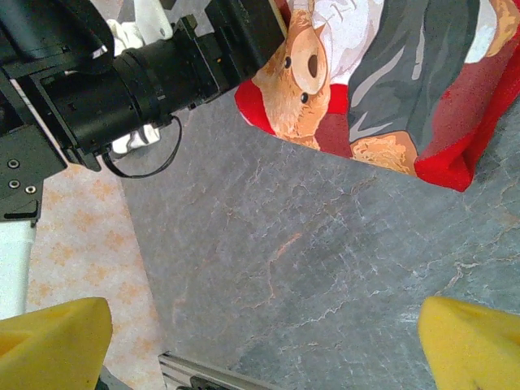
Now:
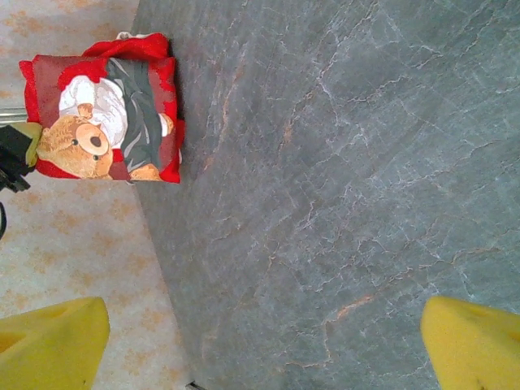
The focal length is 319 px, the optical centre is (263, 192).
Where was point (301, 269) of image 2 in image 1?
[251, 219]
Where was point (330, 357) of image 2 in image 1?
[273, 293]
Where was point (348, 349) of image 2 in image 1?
[285, 282]
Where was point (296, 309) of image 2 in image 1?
[248, 256]
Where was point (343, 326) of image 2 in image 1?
[281, 263]
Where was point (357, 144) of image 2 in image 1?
hidden
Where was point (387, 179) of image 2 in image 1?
hidden
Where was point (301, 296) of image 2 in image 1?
[252, 243]
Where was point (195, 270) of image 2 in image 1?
[168, 238]
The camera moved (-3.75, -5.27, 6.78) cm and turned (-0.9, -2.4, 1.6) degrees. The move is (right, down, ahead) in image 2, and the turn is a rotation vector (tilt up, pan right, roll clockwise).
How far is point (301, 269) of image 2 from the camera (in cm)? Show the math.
Same point in image 1: (251, 219)
Lens distortion: small
Corrected for the turn = (251, 219) rotated by (0.9, 2.4, -1.6) degrees = (265, 214)
Disparity in y = 214 − 269 = -55 px
Pixels from centre = 214 − 192 = 22 px
Depth = (focal length × move down − pixels from centre × move ahead) ÷ disparity = (319 × (-5.27) − 22 × 6.78) ÷ (-55) = (-1681.13 − 149.16) ÷ (-55) = -1830.29 ÷ (-55) = 33.3 cm
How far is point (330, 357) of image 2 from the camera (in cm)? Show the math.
Same point in image 1: (273, 293)
Lens distortion: small
Corrected for the turn = (273, 293) rotated by (0.9, 2.4, -1.6) degrees = (289, 287)
Disparity in y = 287 − 357 = -70 px
Pixels from centre = 287 − 192 = 95 px
Depth = (focal length × move down − pixels from centre × move ahead) ÷ disparity = (319 × (-5.27) − 95 × 6.78) ÷ (-70) = (-1681.13 − 644.1) ÷ (-70) = -2325.23 ÷ (-70) = 33.2 cm
